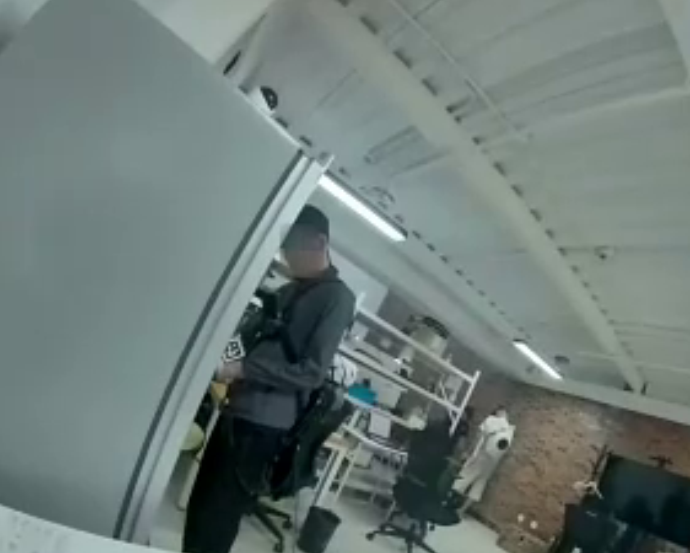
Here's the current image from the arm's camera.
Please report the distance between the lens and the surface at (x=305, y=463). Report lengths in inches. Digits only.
82.1

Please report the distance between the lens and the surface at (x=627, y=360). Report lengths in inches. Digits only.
137.5

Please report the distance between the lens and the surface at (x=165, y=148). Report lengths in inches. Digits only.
23.5

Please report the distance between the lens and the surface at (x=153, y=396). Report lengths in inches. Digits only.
23.4

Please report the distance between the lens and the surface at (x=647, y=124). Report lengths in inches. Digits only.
60.1

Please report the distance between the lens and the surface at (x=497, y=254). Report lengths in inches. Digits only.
136.2

